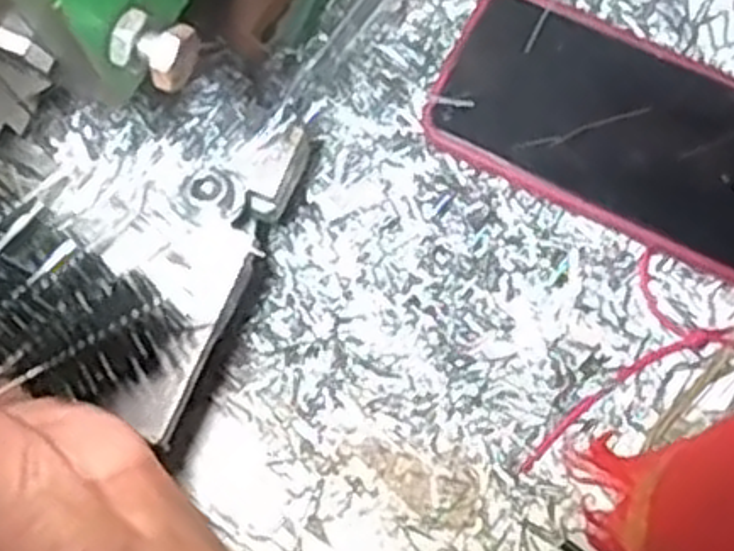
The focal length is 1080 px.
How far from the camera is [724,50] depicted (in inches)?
17.59

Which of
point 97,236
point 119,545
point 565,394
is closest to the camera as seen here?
point 119,545

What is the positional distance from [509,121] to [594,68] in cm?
4.0

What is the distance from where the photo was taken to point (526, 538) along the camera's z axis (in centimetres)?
39.8

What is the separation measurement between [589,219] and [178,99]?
165 mm

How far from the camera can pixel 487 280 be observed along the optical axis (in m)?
0.420

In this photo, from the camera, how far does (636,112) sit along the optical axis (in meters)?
0.420

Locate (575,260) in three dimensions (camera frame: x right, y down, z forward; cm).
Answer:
(8.3, -0.6, 42.5)

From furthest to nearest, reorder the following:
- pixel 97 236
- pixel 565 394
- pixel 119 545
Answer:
pixel 565 394 > pixel 97 236 > pixel 119 545

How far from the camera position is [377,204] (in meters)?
0.418

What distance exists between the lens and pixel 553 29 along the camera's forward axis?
1.410 feet

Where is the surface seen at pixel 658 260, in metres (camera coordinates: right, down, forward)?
(0.116, -0.006, 0.426)

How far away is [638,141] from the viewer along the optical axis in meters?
0.418

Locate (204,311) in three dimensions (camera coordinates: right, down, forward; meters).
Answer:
(-0.053, 0.012, 0.359)

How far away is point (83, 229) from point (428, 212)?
13.2 centimetres

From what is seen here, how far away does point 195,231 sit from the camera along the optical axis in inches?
14.36

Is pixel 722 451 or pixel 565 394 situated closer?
pixel 722 451

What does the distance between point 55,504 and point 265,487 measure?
12.7cm

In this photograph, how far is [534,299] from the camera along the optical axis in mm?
421

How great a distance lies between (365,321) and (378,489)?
63 mm

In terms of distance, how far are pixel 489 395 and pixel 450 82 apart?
12.5 cm

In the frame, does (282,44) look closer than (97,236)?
No

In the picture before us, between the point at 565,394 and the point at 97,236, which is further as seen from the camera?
the point at 565,394
